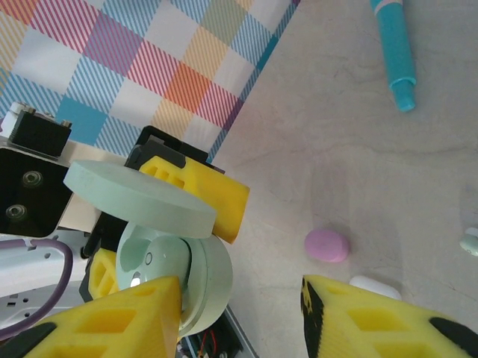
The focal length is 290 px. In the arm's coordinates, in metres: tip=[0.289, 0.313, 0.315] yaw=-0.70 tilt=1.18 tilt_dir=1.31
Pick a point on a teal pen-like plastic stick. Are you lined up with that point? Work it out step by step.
Teal pen-like plastic stick: pixel (404, 63)
Spot straight below the gripper: (472, 328)
Error right in the image ≈ 0.041 m, ignoring height (the point only appears left of the landing spot because of the viewpoint)
Error up in the image ≈ 0.307 m
Image right, in the arm's axes = (cos(yaw), sin(yaw)) = (cos(-0.70), sin(-0.70)) = (0.765, -0.644)
Image up, in the arm's axes = (-sin(yaw), cos(yaw)) = (0.644, 0.765)
Move = error right × image right + error up × image up = 0.041 × (0.765, -0.644) + 0.307 × (0.644, 0.765) = (0.229, 0.208) m
Target = tip + move = (0.289, 0.313) + (0.229, 0.208) = (0.518, 0.521) m
Length of the move = √(0.229² + 0.208²) = 0.309 m
Lined up (within 0.02 m)? 0.309 ≥ 0.02, so no
